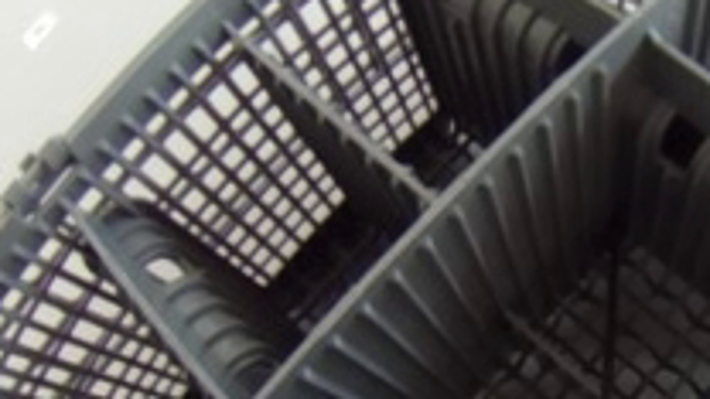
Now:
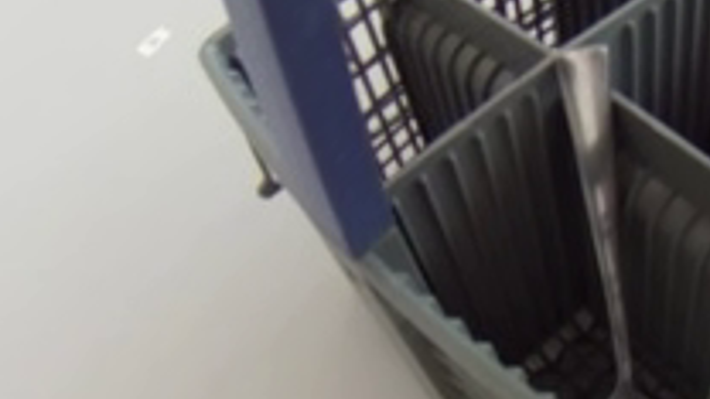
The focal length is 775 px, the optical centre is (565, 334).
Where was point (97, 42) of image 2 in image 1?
out of view
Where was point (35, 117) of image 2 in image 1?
out of view
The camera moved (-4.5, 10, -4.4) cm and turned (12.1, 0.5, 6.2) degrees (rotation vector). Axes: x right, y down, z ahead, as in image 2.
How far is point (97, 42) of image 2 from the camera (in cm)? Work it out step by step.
Match in image 1: out of view, so can't triangulate
Depth by eye ≈ 35.6 cm
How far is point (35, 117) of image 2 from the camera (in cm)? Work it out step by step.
Match in image 1: out of view, so can't triangulate
Depth by eye ≈ 33.6 cm
